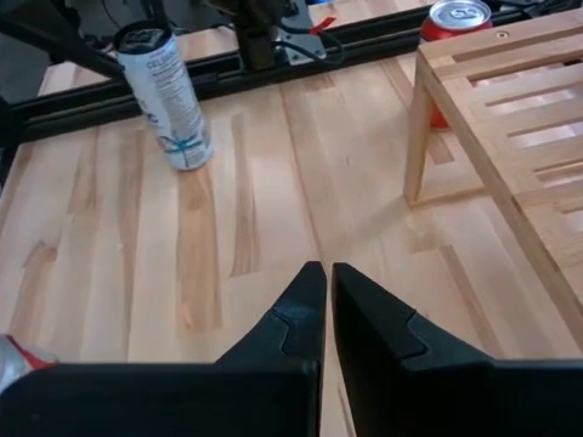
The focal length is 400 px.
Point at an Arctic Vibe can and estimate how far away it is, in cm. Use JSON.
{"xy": [150, 60], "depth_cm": 35.0}
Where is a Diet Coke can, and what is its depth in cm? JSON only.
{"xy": [465, 22], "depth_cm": 35.9}
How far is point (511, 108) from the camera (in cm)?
22.7
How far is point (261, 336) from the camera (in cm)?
6.5
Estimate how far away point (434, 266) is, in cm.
35.5
